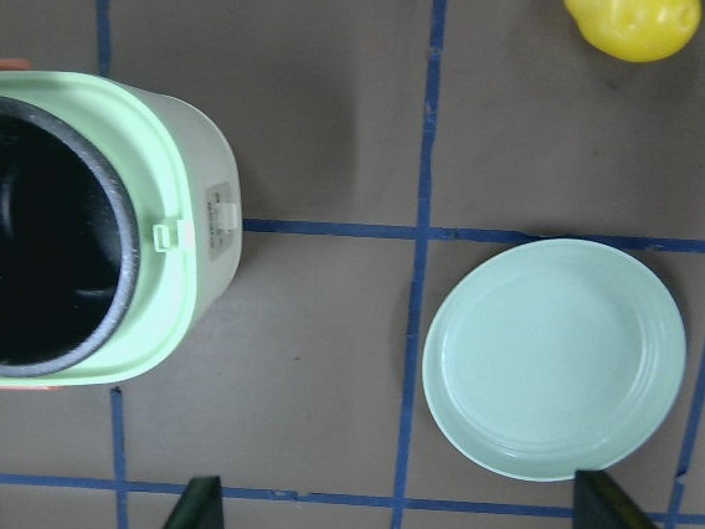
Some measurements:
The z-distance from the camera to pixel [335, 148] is 43.5 cm.
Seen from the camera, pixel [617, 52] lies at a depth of 38.3 cm.
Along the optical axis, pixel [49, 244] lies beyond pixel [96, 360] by 9.2 cm.
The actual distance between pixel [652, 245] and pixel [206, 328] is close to 35.9 cm.
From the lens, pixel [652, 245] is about 44.2 cm away.
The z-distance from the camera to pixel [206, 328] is 47.1 cm.
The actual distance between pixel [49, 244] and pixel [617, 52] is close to 40.5 cm.
